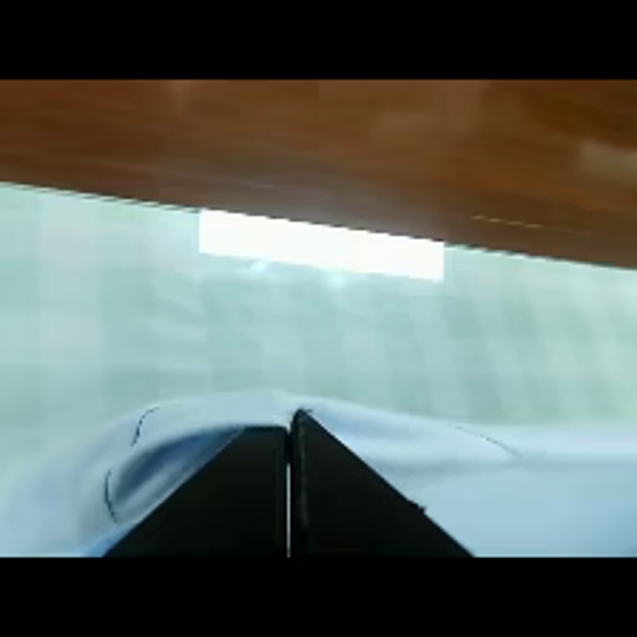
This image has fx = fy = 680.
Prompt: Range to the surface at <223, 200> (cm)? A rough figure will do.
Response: Approximately 56cm.

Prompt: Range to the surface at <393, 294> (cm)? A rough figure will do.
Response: Approximately 61cm.

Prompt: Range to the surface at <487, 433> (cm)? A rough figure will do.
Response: Approximately 57cm.

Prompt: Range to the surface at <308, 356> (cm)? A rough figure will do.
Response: Approximately 53cm.

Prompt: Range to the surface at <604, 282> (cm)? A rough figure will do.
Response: Approximately 77cm.

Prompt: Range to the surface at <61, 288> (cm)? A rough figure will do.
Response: Approximately 46cm.

